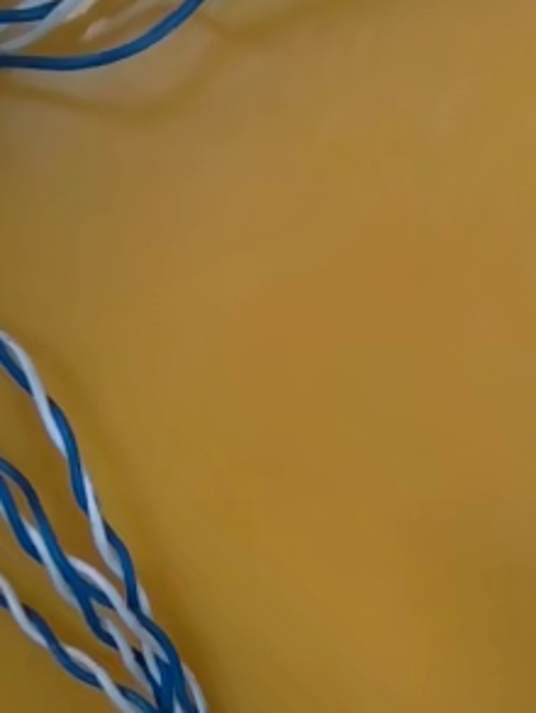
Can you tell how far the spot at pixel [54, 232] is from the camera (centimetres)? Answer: About 10.2 centimetres from the camera.
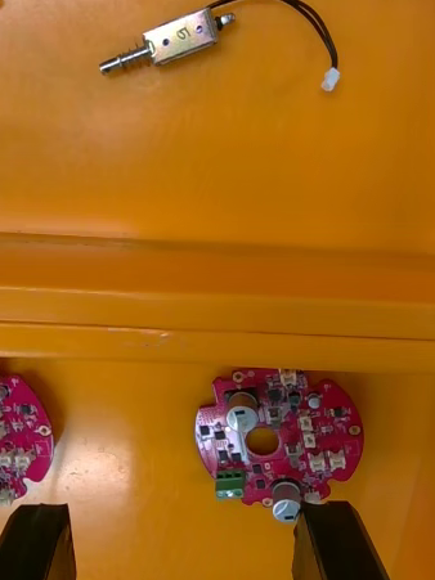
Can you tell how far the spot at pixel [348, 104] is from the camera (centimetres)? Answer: About 23.7 centimetres from the camera.
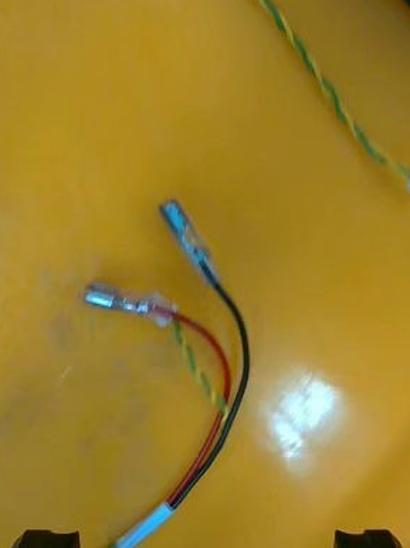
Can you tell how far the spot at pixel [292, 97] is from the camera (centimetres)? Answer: About 13.2 centimetres from the camera.
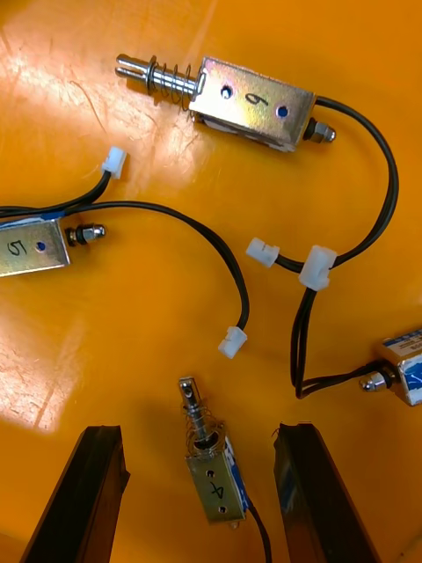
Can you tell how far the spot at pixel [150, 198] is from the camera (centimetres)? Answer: About 10.6 centimetres from the camera.
